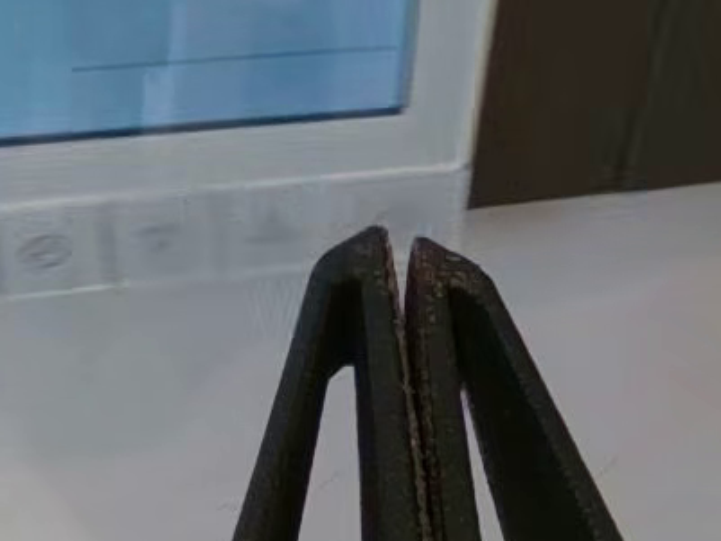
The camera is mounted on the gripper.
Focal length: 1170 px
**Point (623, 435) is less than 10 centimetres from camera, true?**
No.

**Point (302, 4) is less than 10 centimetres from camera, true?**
No.

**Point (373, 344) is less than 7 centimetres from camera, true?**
No.

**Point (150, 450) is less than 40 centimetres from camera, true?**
Yes.

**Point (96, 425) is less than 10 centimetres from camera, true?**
No.

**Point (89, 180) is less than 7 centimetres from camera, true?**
No.

